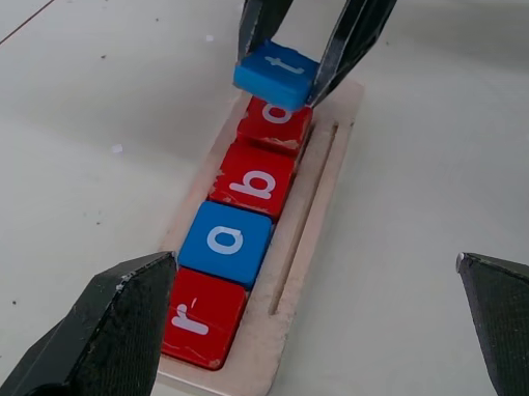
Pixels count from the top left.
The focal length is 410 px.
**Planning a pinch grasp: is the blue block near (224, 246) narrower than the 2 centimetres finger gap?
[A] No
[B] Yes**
A

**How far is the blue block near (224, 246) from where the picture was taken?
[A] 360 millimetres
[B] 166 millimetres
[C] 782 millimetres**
B

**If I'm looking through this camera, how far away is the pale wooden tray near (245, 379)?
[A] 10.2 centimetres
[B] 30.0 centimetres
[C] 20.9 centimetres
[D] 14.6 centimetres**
D

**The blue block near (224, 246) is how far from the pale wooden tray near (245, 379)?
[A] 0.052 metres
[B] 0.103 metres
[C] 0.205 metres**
A

